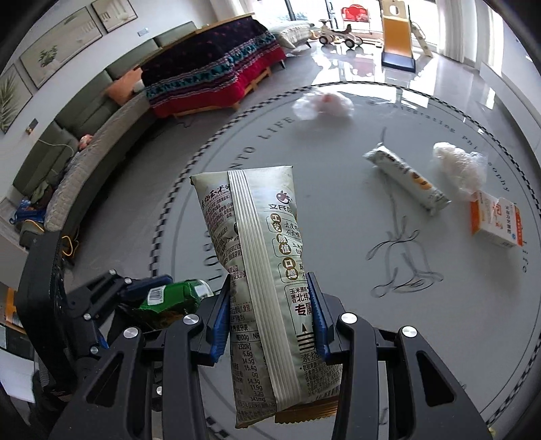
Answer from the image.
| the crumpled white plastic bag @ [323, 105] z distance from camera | 337 millimetres |
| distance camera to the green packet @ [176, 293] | 148 millimetres |
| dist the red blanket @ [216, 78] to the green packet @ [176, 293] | 1294 millimetres |
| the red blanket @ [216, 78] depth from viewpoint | 986 millimetres |
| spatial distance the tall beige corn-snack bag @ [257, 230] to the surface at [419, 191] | 224 millimetres |
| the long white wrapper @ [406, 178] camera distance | 223 millimetres |
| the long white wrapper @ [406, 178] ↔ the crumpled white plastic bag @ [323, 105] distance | 217 millimetres |
